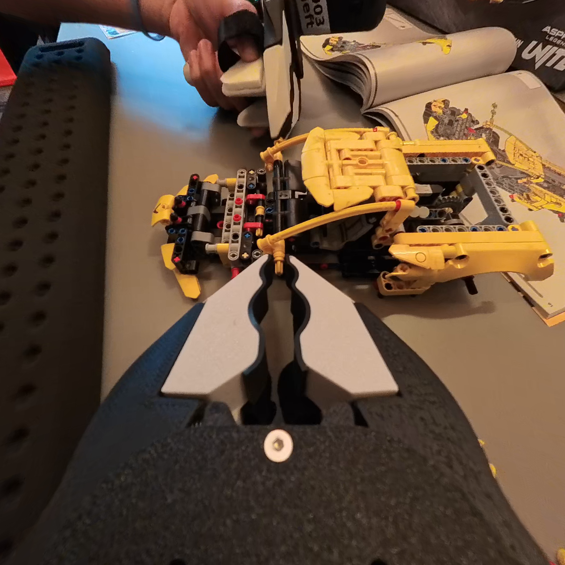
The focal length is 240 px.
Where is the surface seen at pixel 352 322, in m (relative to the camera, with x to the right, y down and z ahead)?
(0.025, 0.015, 0.086)

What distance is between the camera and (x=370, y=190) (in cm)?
13.1

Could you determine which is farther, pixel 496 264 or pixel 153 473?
pixel 496 264

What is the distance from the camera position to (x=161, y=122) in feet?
0.878

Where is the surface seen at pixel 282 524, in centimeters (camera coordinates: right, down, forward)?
(0.0, 4.1, 4.0)

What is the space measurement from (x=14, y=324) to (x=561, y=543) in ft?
1.042

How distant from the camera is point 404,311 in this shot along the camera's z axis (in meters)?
0.169

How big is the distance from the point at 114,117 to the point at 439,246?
1.170 ft

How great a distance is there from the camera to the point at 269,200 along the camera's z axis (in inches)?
6.85

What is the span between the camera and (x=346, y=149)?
14.4cm

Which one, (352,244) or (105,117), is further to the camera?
(105,117)

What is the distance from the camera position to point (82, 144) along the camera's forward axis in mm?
223

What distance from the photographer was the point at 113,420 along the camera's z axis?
0.189ft

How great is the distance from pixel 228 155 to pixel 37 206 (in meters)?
0.164

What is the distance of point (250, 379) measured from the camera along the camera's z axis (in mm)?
70

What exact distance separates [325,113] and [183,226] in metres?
0.223

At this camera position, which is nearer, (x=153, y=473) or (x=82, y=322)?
(x=153, y=473)
